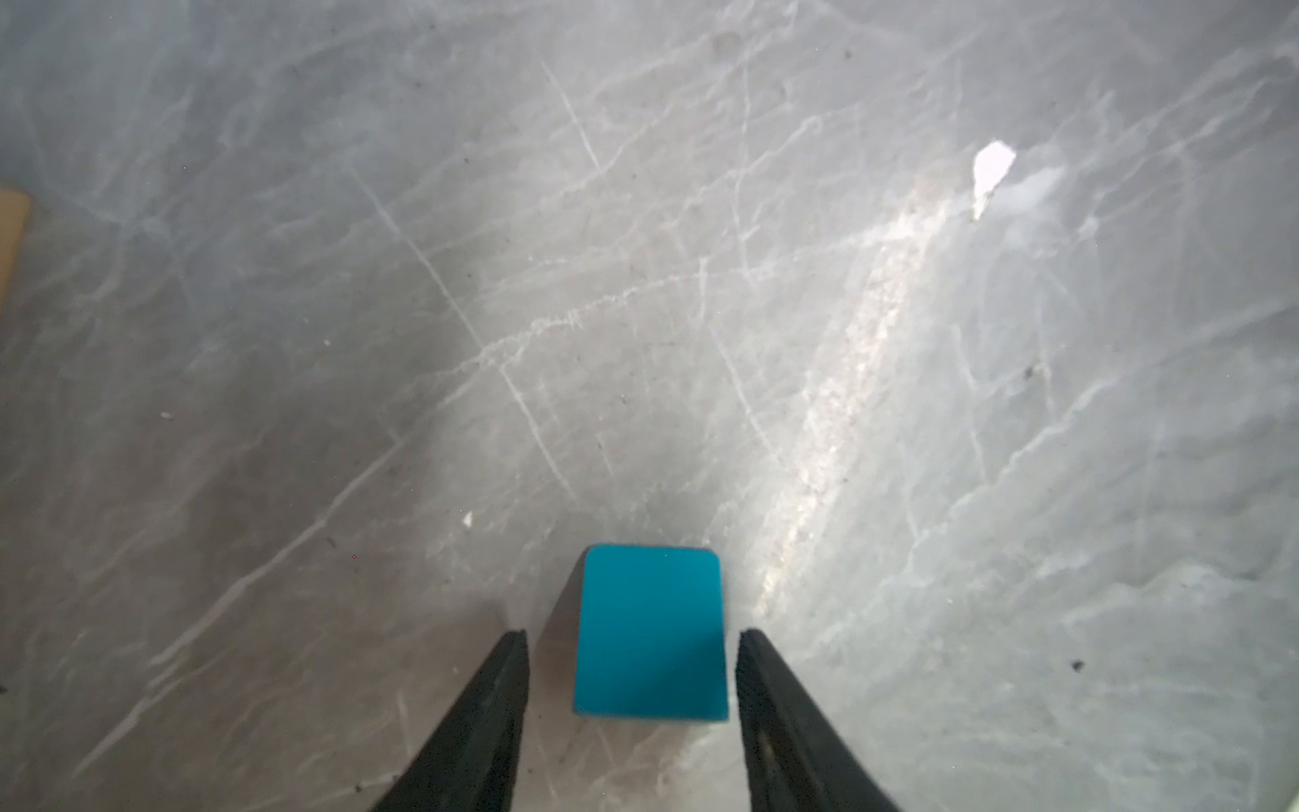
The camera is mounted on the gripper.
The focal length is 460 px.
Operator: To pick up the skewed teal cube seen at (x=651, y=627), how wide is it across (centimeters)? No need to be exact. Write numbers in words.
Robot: Three centimetres.
